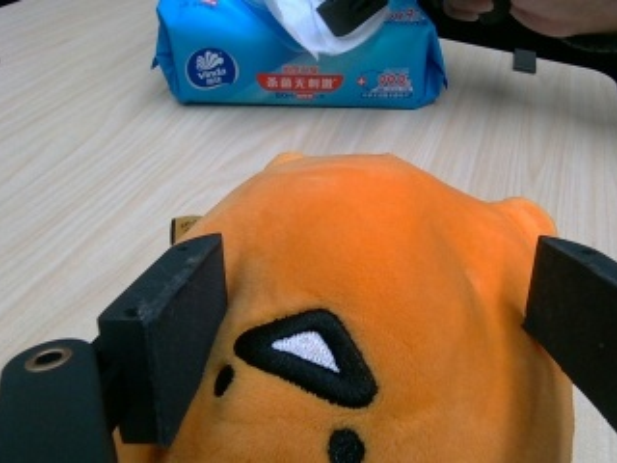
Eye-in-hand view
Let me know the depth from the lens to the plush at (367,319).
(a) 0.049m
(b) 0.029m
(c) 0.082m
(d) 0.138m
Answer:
c
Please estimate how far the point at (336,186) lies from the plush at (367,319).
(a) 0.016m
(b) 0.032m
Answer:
b
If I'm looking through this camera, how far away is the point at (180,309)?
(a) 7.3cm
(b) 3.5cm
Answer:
a
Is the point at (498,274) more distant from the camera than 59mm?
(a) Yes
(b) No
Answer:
a
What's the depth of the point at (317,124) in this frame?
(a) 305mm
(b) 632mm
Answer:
a
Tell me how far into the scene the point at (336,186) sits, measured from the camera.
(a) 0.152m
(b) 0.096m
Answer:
b
